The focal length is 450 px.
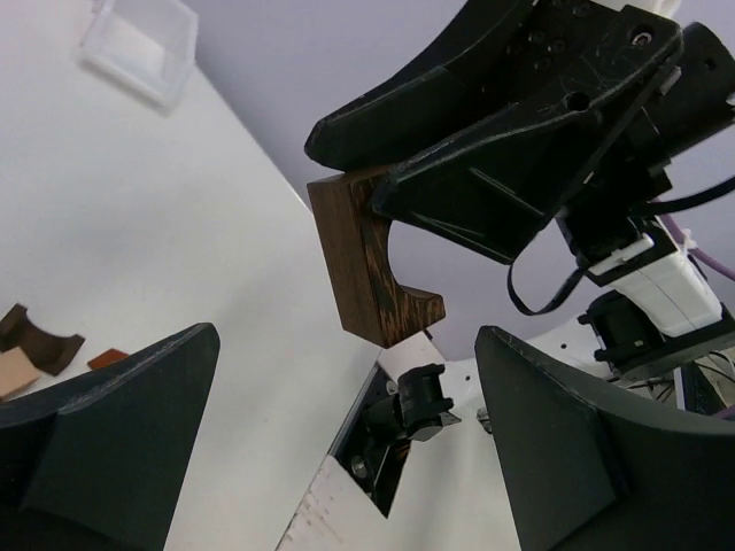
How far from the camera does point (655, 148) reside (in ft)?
0.775

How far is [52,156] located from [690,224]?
33.10 inches

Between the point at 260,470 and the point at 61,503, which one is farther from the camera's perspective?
the point at 260,470

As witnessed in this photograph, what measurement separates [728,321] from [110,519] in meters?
0.506

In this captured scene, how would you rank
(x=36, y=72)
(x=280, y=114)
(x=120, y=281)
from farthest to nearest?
1. (x=280, y=114)
2. (x=36, y=72)
3. (x=120, y=281)

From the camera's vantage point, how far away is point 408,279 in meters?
0.890

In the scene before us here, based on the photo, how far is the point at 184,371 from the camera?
0.405 feet

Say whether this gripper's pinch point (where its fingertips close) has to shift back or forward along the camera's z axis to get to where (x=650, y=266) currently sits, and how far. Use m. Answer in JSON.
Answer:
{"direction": "forward", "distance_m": 0.202}

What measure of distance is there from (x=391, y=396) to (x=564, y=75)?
1.782 feet

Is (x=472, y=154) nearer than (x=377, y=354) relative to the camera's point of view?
Yes

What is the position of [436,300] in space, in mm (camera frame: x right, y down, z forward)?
(27, 6, 164)

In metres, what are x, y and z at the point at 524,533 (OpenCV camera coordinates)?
(0.039, 0.060, 0.106)

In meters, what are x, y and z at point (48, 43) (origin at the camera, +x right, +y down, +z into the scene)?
(-0.390, -0.298, 0.550)

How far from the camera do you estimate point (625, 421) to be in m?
0.069

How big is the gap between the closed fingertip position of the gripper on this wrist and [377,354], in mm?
621

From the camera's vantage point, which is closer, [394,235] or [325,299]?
[325,299]

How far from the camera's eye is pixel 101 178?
0.515 meters

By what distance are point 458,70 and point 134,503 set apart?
0.173 m

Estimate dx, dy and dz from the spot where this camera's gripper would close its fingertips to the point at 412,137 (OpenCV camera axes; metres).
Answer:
(0.025, -0.075, 0.029)

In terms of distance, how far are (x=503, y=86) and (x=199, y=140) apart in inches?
23.37

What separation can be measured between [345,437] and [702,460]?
0.590m

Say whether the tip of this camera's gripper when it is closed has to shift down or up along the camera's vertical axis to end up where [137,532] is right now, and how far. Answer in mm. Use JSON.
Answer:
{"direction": "down", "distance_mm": 38}

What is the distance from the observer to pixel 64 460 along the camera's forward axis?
0.243ft

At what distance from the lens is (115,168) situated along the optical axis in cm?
53.7

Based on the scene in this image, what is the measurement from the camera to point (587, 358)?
19.19 inches

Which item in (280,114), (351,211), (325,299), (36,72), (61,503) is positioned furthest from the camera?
(280,114)

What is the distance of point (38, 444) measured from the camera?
0.068 meters
